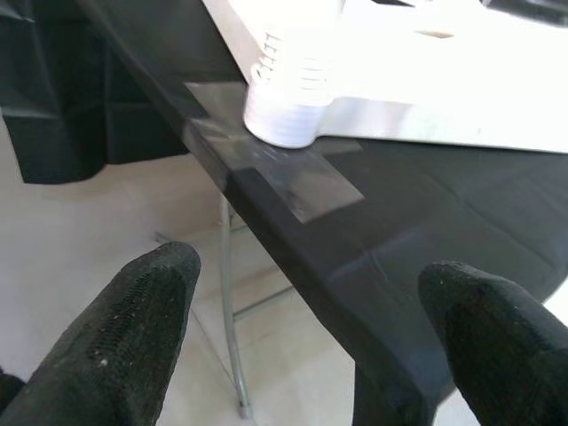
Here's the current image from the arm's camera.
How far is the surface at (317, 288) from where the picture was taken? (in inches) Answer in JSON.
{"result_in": 7.2}
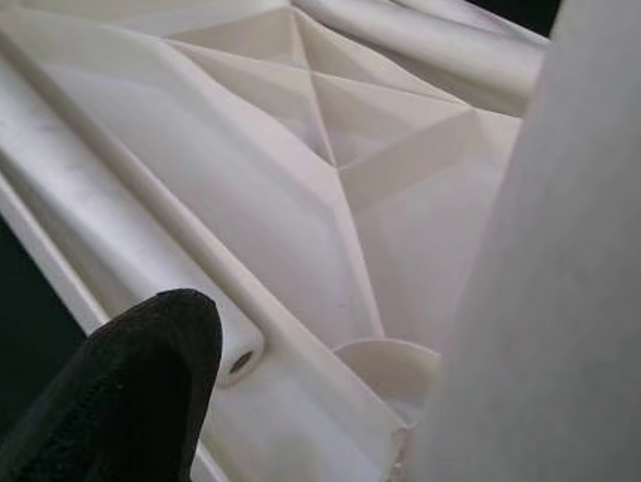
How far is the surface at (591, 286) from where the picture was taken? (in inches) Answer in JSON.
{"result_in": 2.2}
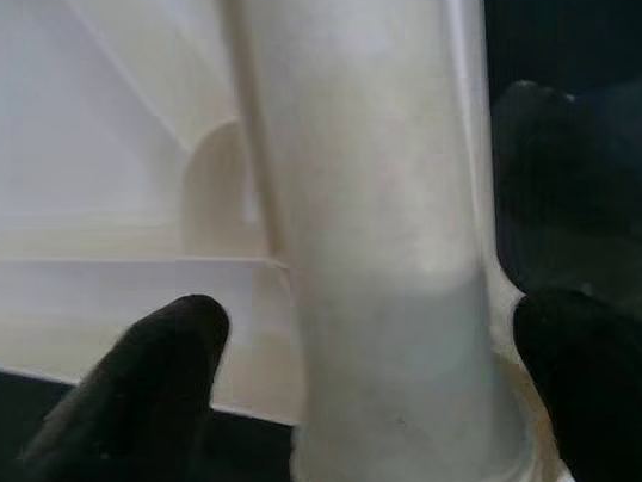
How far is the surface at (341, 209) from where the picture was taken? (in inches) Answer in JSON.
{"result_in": 2.9}
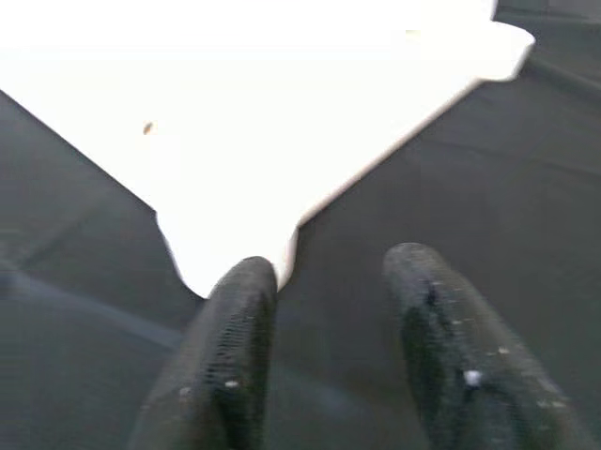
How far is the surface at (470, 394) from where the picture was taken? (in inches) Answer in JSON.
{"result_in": 2.4}
